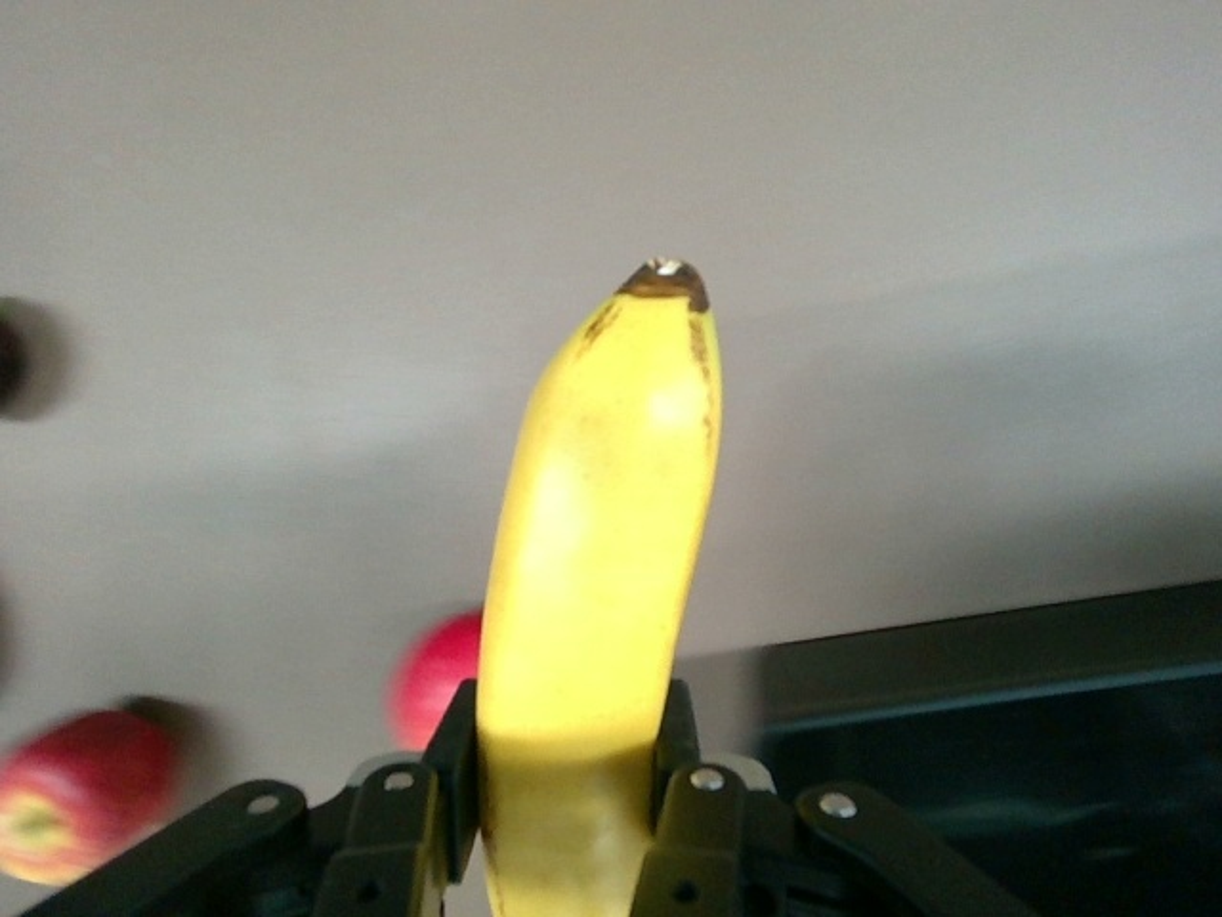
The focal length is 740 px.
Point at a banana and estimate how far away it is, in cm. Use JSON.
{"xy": [602, 518], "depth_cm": 12.4}
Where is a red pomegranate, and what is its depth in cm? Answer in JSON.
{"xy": [443, 677], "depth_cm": 29.7}
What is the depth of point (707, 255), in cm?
33.3
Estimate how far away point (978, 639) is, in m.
0.316
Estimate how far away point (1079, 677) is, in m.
0.284
